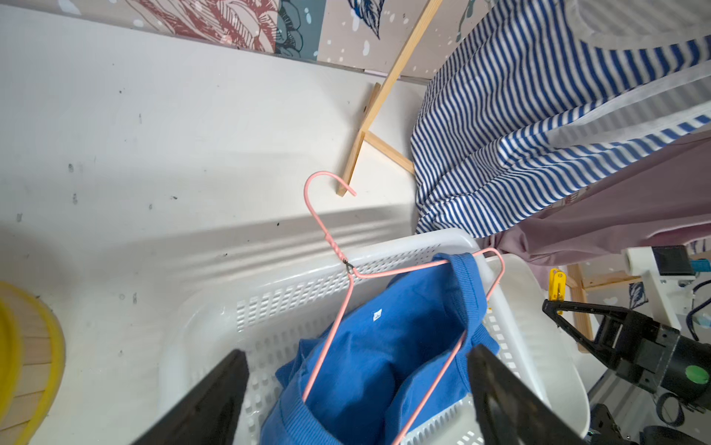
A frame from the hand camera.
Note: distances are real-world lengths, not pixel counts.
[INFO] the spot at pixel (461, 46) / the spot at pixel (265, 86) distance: 35.6 centimetres
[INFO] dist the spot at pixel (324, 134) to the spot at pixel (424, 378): 36.3 centimetres
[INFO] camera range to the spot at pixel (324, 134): 43.7 centimetres
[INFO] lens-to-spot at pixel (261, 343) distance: 27.4 centimetres
